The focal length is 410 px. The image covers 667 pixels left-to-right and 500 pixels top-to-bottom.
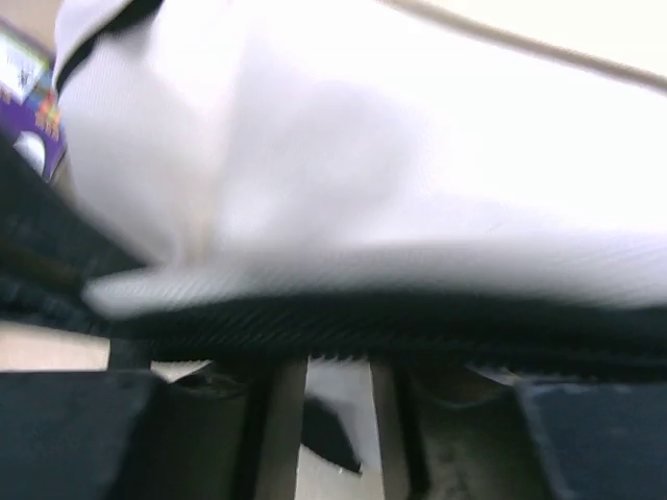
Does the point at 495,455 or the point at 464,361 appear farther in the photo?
the point at 464,361

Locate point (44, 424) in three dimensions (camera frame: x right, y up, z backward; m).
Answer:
(-0.023, -0.013, -0.031)

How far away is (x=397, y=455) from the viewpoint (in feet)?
0.24

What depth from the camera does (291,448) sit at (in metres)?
0.10

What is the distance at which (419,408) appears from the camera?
2.16 inches

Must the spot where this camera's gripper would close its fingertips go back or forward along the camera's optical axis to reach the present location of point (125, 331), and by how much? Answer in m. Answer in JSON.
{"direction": "back", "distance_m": 0.083}

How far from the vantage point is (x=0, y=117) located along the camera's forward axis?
25.4 centimetres

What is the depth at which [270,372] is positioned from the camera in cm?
8.0

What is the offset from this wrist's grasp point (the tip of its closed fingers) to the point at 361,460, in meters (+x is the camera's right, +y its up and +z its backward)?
(0.010, -0.079, -0.043)

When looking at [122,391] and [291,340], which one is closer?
[122,391]

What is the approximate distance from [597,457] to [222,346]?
53 mm

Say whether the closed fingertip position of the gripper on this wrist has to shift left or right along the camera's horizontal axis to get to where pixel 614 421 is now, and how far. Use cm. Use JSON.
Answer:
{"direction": "right", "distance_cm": 2.3}

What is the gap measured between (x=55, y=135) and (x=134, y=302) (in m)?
0.25

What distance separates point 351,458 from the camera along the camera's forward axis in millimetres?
191

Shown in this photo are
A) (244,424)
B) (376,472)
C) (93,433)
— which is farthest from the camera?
(376,472)

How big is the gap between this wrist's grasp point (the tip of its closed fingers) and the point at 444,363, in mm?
77

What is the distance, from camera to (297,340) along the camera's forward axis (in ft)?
0.22

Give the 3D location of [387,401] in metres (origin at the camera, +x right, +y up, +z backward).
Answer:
(0.010, -0.031, -0.088)

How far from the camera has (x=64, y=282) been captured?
6.3cm

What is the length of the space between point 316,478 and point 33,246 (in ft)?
0.58

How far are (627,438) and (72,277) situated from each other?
0.07 m

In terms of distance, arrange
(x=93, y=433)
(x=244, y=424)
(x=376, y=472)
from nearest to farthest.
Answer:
(x=93, y=433)
(x=244, y=424)
(x=376, y=472)

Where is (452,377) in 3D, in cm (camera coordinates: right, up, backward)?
(2.1, -2.3, -7.6)

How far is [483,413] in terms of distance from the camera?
1.56 inches

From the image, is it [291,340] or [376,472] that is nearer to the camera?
[291,340]
